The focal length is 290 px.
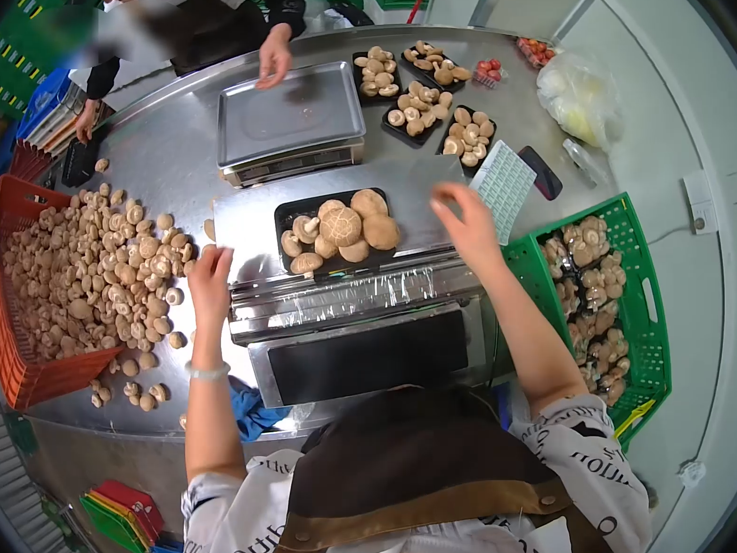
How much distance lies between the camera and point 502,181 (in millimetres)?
627

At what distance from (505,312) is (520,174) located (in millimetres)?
458

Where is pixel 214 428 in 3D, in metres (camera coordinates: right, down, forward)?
(-0.198, 0.196, 0.298)

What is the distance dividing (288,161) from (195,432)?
53.3 centimetres

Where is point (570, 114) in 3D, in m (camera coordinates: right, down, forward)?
(0.529, -0.421, 0.532)

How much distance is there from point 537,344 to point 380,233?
0.277 metres

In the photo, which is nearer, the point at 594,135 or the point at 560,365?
the point at 560,365

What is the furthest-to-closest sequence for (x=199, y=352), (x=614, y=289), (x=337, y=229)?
(x=614, y=289)
(x=337, y=229)
(x=199, y=352)

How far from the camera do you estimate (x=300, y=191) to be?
18.53 inches

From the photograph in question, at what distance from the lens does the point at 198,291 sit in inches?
12.53

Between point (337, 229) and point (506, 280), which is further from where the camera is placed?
point (337, 229)

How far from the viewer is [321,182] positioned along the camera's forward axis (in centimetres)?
47.4

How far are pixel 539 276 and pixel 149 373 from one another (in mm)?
952

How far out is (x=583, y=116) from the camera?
492 mm

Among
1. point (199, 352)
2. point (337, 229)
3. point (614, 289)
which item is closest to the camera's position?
point (199, 352)

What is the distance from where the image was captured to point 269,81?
430 mm

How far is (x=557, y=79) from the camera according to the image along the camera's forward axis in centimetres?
52.7

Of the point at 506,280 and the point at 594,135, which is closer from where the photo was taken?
the point at 506,280

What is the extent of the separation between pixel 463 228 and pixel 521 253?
234mm

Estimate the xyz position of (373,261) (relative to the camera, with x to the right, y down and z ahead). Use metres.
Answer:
(0.008, -0.024, 0.472)

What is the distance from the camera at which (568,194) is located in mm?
697

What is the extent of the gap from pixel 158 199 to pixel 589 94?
3.705 ft

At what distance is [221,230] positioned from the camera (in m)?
0.461
